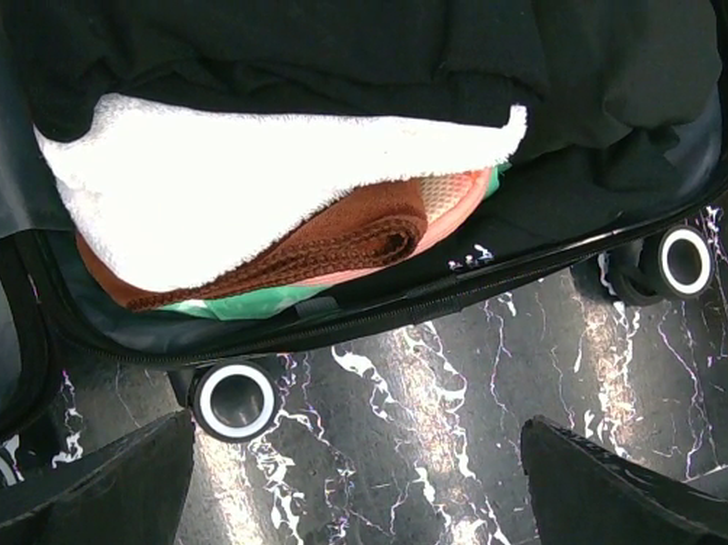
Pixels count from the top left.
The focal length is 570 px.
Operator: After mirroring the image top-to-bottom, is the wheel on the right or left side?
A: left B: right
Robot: A
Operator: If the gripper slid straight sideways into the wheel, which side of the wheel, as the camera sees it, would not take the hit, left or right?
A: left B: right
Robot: A
